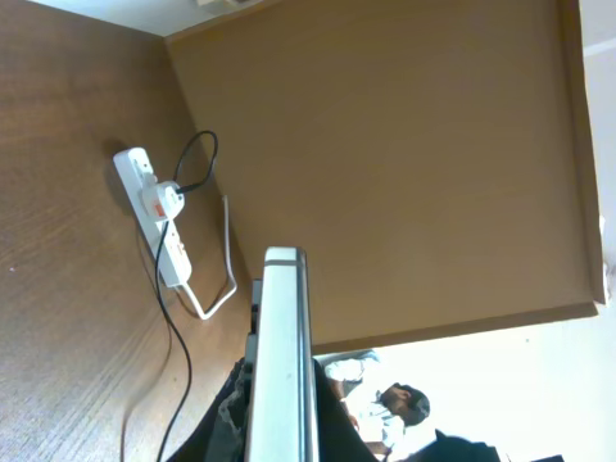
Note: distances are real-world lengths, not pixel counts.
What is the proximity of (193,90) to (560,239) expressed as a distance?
0.870 meters

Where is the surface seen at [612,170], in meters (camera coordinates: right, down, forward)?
(1.712, -0.343, 2.420)

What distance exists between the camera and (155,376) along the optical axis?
0.518 meters

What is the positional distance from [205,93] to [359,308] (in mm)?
623

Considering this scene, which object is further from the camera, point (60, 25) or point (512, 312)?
point (512, 312)

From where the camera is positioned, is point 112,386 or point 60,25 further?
point 60,25

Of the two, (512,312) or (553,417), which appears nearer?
(512,312)

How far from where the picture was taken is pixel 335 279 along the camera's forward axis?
40.21 inches

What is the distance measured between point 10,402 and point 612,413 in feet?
11.754

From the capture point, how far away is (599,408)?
2.873 metres

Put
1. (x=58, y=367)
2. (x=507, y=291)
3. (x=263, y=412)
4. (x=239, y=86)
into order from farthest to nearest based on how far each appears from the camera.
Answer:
(x=507, y=291) → (x=239, y=86) → (x=58, y=367) → (x=263, y=412)

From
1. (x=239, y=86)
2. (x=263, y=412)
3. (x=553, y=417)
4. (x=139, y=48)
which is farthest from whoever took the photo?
(x=553, y=417)

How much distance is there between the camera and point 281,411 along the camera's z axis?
0.222 ft

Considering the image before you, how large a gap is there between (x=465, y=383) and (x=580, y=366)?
2.407 ft

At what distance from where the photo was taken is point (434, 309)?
1014mm

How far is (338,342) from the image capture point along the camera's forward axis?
1073 millimetres

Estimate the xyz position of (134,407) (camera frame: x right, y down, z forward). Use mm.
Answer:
(-197, 200, 458)

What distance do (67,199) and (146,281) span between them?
0.162 m

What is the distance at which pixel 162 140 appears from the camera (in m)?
0.723

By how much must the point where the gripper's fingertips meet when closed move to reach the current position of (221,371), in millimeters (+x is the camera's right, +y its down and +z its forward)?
(-146, 212, 626)

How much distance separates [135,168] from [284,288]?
0.522 meters

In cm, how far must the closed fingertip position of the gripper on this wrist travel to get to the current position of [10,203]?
37.6

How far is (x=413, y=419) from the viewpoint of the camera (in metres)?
2.510

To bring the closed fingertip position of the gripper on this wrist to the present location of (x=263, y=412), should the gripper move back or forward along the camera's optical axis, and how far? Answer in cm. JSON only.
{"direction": "back", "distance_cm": 2.8}

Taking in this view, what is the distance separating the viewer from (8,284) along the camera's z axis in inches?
13.17

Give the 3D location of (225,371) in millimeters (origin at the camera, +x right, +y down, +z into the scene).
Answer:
(-149, 252, 740)

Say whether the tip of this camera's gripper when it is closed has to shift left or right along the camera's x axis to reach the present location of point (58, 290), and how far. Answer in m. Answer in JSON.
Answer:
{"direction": "left", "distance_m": 0.237}
